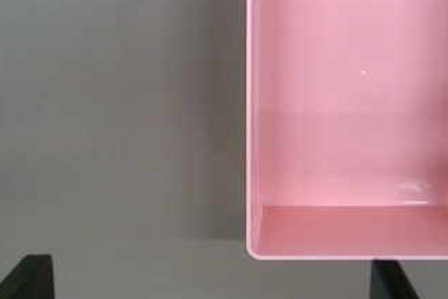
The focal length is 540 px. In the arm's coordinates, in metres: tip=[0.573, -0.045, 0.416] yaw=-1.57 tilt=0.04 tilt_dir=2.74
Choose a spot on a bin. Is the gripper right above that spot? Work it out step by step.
Bin: pixel (249, 85)
Spot straight below the gripper: (243, 71)
Offset right in the image ~ 0.007 m
Offset up in the image ~ 0.002 m
Image right, in the arm's axes = (cos(yaw), sin(yaw)) = (cos(-1.57), sin(-1.57)) = (0.001, -1.000)
Image up, in the arm's axes = (-sin(yaw), cos(yaw)) = (1.000, 0.001)
Move = offset right * image right + offset up * image up = 0.007 * (0.001, -1.000) + 0.002 * (1.000, 0.001) = (0.002, -0.007) m
New position = tip + move = (0.573, -0.045) + (0.002, -0.007) = (0.575, -0.052) m
Length of the move = sqrt(0.002**2 + (-0.007)**2) = 0.007 m
Lined up (within 0.02 m)? 0.007 < 0.02, so yes
